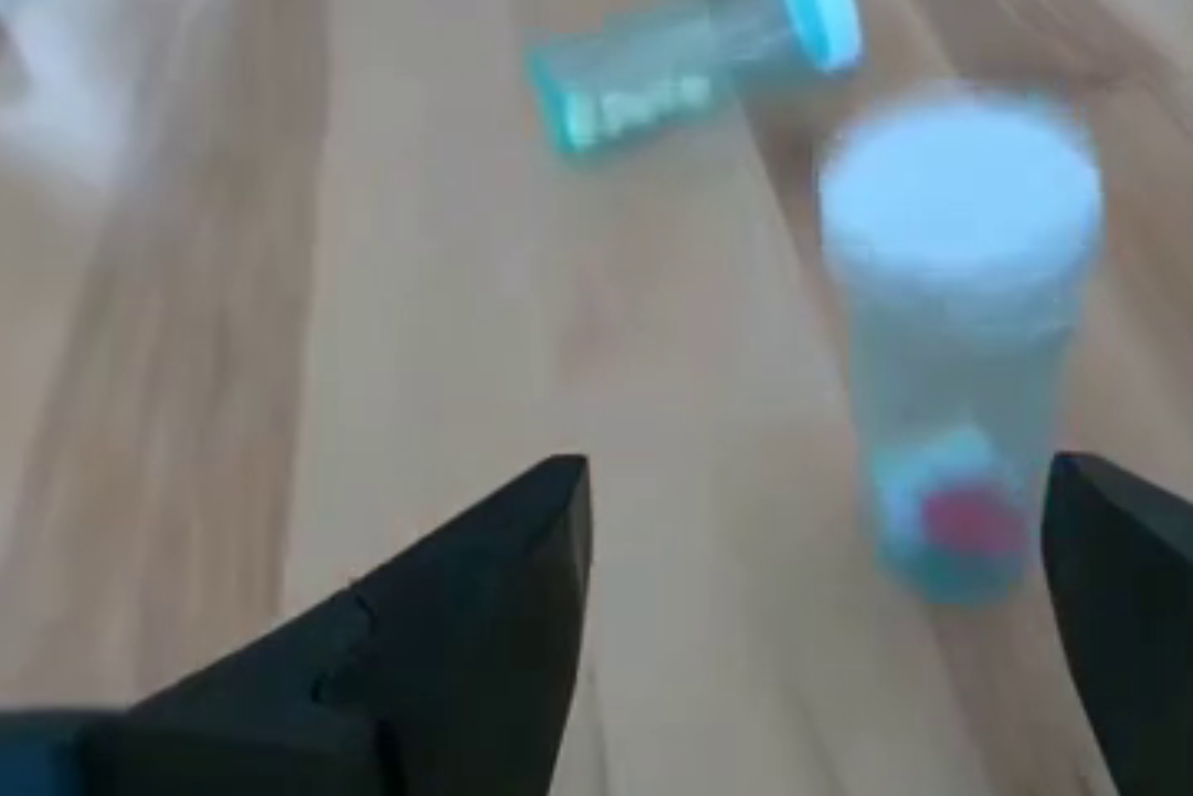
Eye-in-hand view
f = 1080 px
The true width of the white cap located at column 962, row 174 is 0.03 m.
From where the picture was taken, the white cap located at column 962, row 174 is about 0.11 m away.
